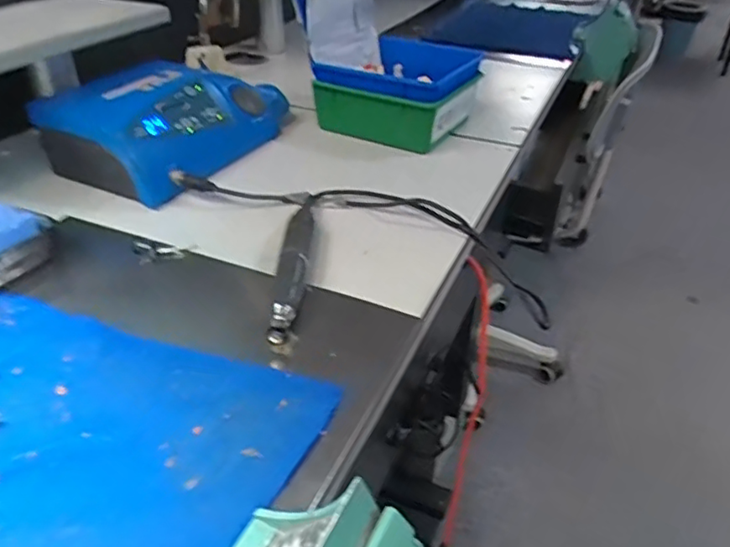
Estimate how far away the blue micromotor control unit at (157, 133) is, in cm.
68.0
